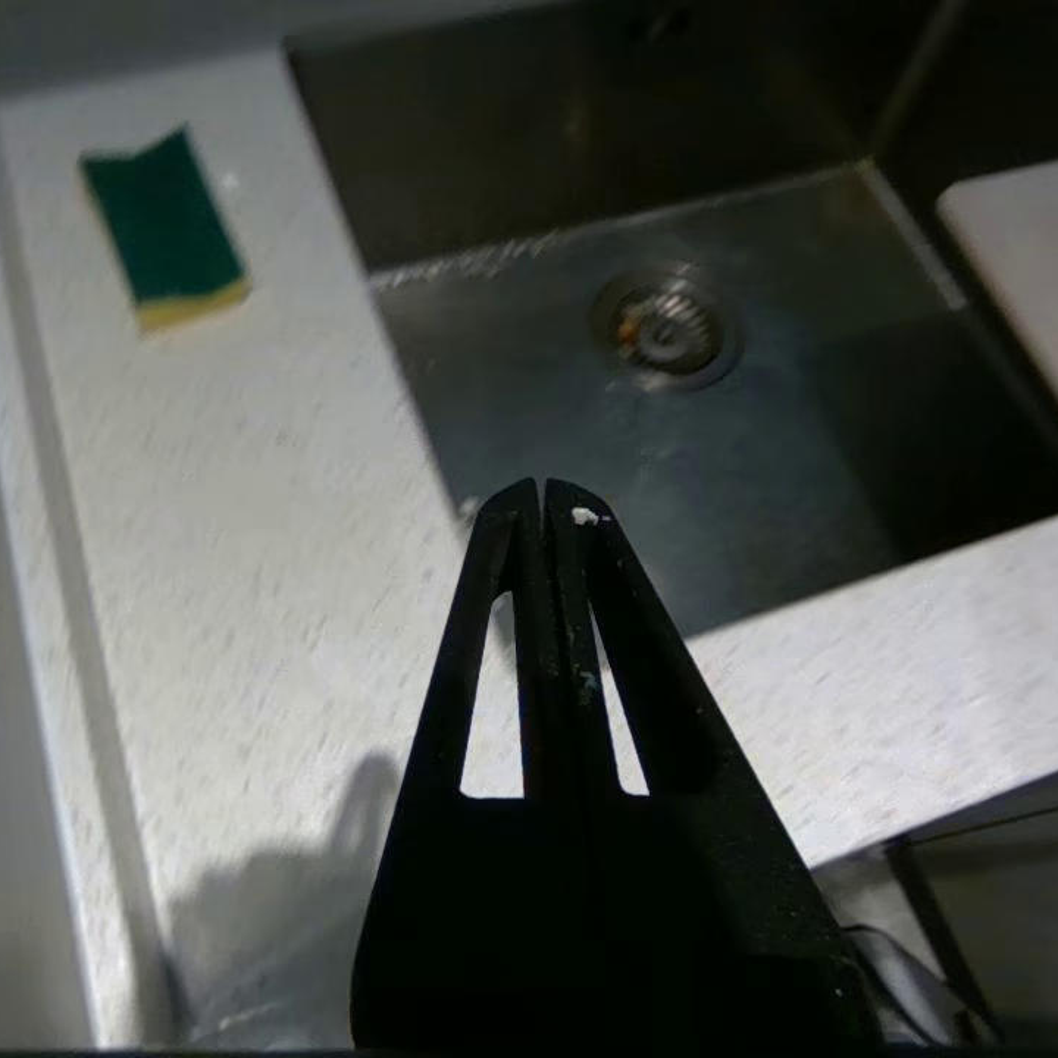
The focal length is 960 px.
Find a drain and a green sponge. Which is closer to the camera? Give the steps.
Drain: pixel (663, 325), depth ≈ 72.9 cm
Green sponge: pixel (147, 188), depth ≈ 44.7 cm
Comparison: 44.7 < 72.9
Answer: green sponge
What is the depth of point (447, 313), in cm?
72.5
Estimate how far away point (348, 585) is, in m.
0.397
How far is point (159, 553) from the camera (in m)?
0.395
